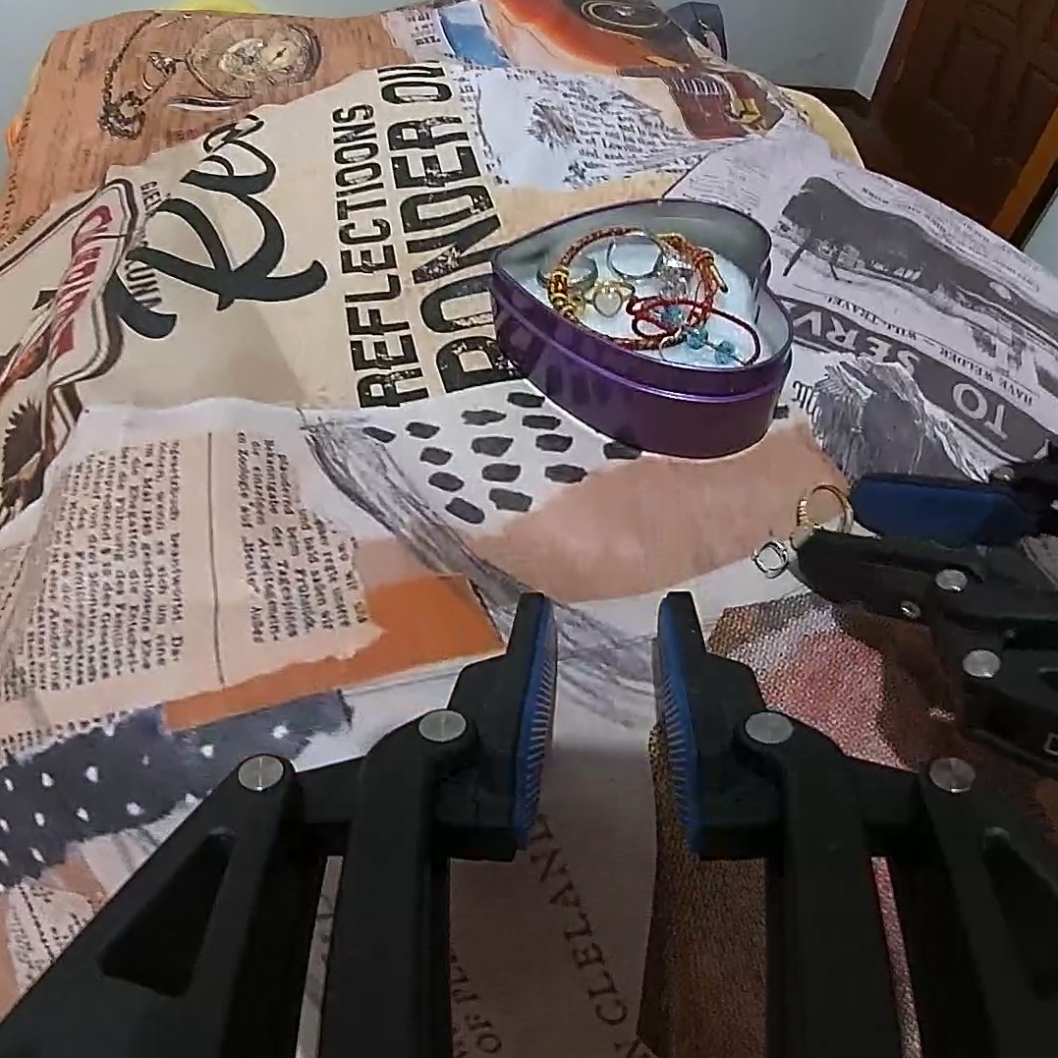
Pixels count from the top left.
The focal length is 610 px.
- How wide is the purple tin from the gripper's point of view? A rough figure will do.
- 95 mm.
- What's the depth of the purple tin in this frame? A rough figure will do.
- 170 mm.
